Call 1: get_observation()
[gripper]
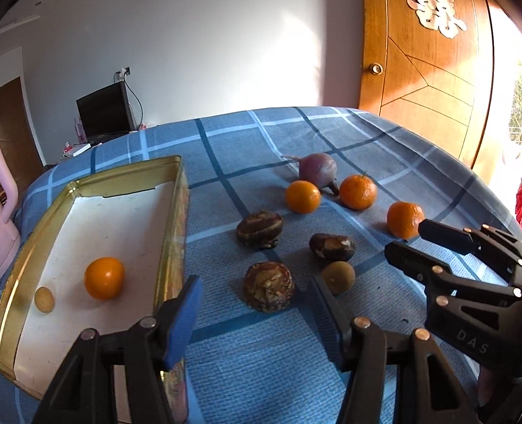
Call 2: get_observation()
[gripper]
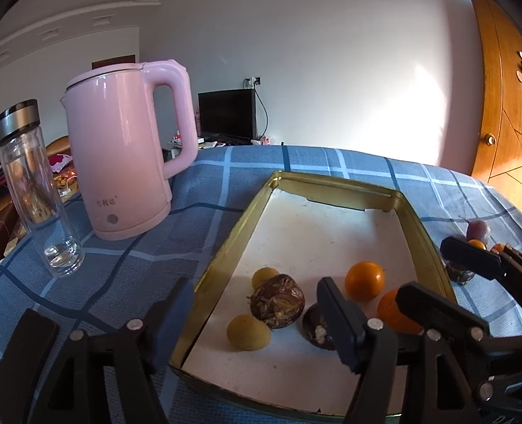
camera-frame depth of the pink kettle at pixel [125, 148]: 8.6 inches
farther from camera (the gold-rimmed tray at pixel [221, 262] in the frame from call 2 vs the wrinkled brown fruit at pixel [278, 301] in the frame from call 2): The gold-rimmed tray
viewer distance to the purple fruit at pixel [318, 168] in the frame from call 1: 10.2 inches
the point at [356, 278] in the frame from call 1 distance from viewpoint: 6.8 inches
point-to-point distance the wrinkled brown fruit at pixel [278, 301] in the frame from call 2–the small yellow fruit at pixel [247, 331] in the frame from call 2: 1.2 inches
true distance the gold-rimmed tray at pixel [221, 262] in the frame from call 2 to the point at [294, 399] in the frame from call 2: 4.6 inches
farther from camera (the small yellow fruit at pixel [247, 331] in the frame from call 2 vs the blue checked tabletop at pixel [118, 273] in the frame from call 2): The blue checked tabletop
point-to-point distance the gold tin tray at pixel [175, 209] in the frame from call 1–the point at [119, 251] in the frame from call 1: 3.4 inches
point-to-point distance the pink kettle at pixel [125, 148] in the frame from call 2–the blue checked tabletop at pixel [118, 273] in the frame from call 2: 5.7 inches
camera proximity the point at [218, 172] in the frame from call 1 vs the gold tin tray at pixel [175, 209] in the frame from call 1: The gold tin tray at pixel [175, 209] in the frame from call 1
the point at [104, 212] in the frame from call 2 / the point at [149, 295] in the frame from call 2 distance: 5.4 inches
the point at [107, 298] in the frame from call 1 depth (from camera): 5.6 inches
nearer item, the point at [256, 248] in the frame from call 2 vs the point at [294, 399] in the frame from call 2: The point at [294, 399] in the frame from call 2
